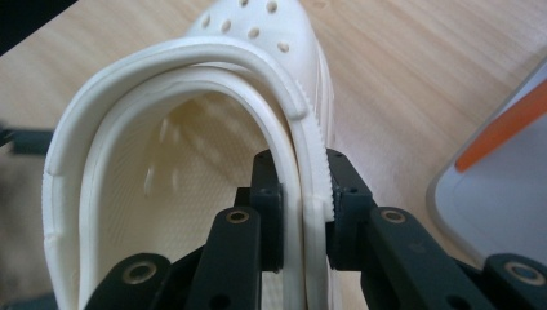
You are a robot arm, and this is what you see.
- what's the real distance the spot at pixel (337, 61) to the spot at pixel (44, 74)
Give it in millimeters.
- 248 mm
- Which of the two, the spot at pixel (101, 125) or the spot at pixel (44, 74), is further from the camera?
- the spot at pixel (44, 74)
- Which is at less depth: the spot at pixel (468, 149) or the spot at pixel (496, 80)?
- the spot at pixel (468, 149)
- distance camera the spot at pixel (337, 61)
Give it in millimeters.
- 210 mm
